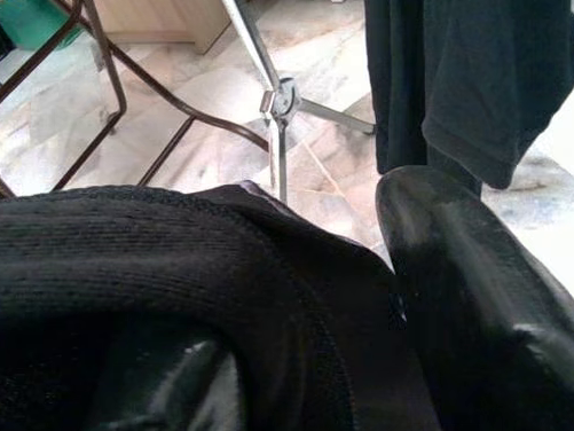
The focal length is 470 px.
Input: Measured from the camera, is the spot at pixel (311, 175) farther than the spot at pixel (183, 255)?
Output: Yep
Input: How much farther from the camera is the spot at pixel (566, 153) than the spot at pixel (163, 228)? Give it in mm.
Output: 829 mm
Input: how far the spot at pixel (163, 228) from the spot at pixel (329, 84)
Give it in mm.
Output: 1200 mm
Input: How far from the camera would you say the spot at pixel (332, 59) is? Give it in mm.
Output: 1257 mm
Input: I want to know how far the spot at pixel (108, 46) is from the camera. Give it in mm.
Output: 1007 mm
